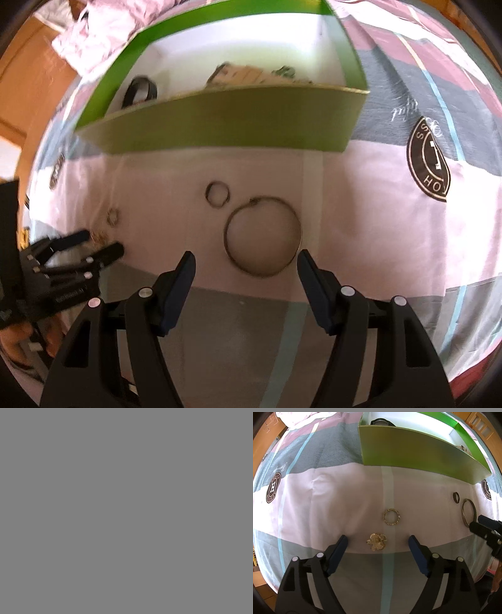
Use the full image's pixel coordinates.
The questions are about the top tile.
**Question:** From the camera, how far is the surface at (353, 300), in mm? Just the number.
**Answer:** 65

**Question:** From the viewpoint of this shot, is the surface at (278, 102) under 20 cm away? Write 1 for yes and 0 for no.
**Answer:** 1

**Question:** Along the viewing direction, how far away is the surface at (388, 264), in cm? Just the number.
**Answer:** 11.3

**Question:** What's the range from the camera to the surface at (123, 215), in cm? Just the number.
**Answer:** 17.6

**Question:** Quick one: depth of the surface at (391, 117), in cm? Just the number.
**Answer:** 13.4

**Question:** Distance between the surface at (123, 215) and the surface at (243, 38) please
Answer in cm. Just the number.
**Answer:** 28.0

